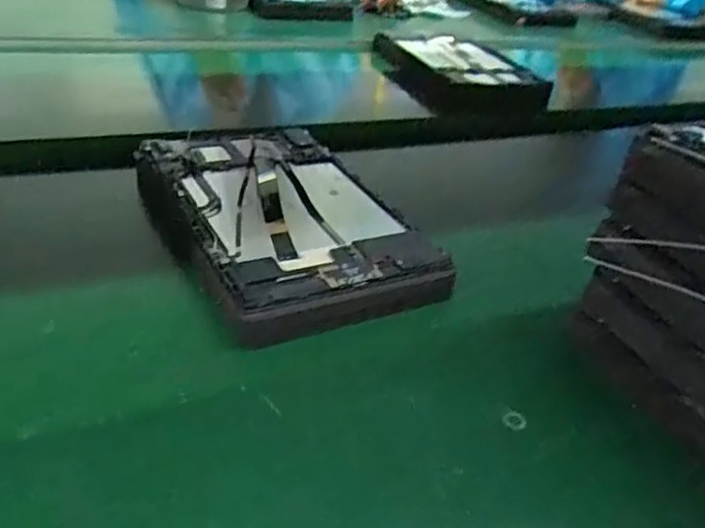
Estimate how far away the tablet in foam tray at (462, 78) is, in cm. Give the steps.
Endpoints: (372, 40), (551, 93)
Real span ≈ 26.1 cm
Span in pixels = √((551 − 372)² + (93 − 40)²) = 187 px
Focal length ≈ 650 px
Depth = focal length × real span ÷ span in pixels = 650 × 26.1 ÷ 187 = 90.7 cm
